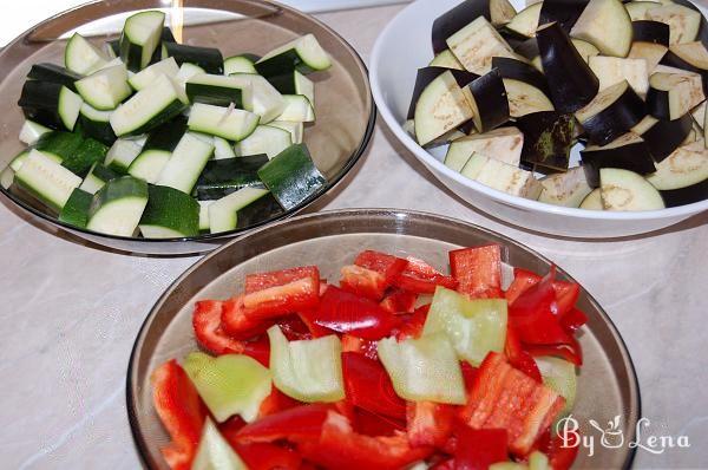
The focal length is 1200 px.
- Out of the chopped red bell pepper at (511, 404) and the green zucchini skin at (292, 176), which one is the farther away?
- the green zucchini skin
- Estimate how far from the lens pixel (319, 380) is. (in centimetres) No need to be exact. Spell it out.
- fifty-five centimetres
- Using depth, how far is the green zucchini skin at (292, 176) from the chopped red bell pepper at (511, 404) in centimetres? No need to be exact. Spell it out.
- twenty centimetres
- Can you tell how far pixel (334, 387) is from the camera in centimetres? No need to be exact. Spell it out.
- fifty-four centimetres
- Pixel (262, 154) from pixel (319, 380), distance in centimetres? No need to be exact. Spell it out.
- twenty centimetres
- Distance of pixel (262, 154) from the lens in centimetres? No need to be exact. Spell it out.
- seventy centimetres
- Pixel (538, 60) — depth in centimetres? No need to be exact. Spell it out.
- seventy-one centimetres
